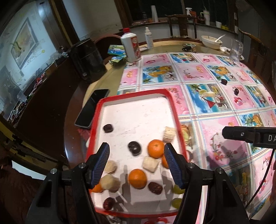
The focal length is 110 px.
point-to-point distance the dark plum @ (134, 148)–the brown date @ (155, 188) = 9 cm
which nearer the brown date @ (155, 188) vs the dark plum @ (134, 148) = The brown date
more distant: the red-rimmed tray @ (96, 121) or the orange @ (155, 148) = The red-rimmed tray
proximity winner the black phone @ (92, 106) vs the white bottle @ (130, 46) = The black phone
